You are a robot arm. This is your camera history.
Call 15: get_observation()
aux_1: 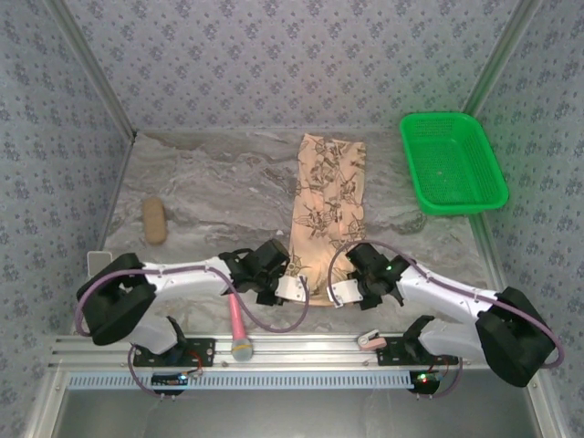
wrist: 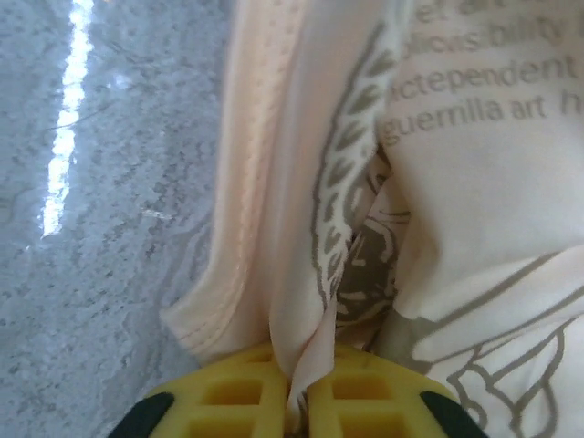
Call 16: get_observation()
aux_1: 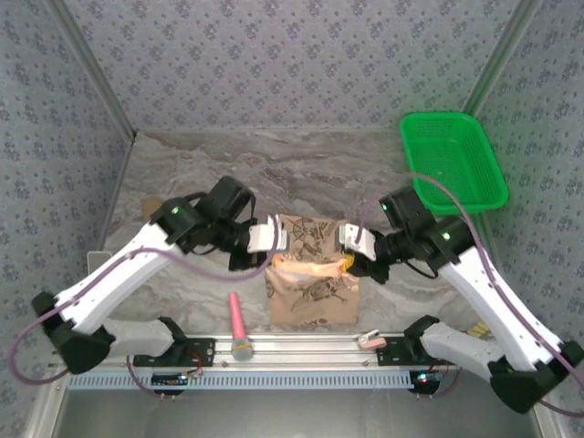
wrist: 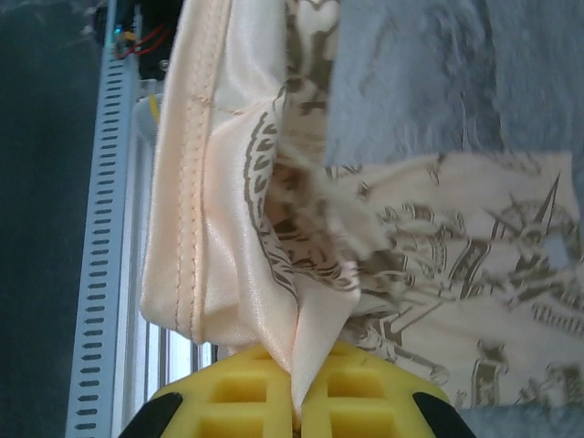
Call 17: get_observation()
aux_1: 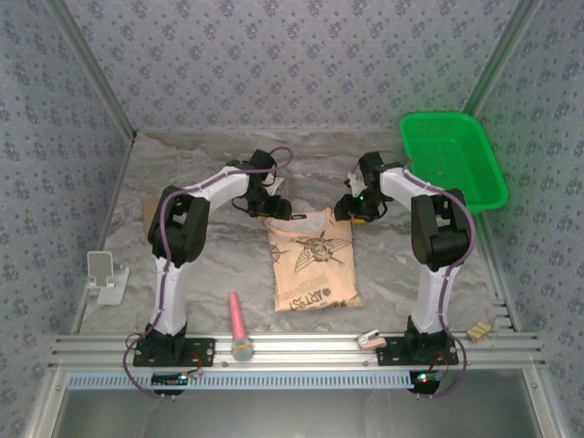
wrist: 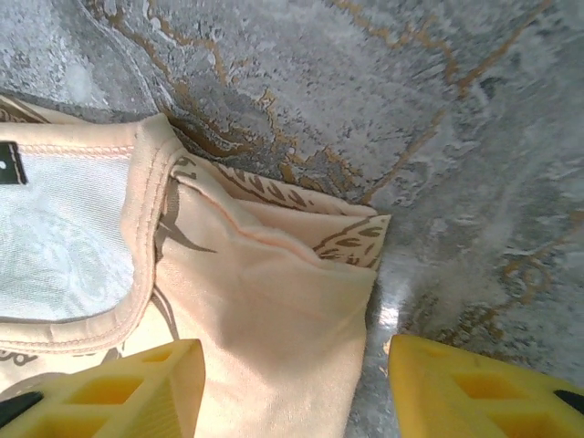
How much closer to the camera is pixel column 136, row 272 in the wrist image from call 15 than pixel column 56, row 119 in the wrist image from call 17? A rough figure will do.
2 inches.
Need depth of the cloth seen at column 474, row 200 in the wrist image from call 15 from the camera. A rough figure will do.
3 inches.
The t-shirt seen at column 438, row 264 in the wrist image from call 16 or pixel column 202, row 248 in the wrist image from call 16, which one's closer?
Pixel column 202, row 248 in the wrist image from call 16.
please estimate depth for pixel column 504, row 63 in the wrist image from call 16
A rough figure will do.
16 inches.
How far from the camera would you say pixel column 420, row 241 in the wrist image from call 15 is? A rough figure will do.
3 inches.
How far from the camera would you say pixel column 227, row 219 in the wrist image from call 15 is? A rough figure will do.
3 inches.
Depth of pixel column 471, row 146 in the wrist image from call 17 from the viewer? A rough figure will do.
3 inches.
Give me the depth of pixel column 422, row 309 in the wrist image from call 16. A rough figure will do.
12 inches.
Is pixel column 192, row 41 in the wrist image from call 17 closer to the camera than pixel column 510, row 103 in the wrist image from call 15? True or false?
False.
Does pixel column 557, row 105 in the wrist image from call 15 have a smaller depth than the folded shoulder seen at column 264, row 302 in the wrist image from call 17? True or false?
True.
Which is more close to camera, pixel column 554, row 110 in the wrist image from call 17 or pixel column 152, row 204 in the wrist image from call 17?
Pixel column 554, row 110 in the wrist image from call 17.
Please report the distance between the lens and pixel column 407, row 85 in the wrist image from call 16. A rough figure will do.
15 inches.
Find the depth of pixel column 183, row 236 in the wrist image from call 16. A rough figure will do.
3 inches.
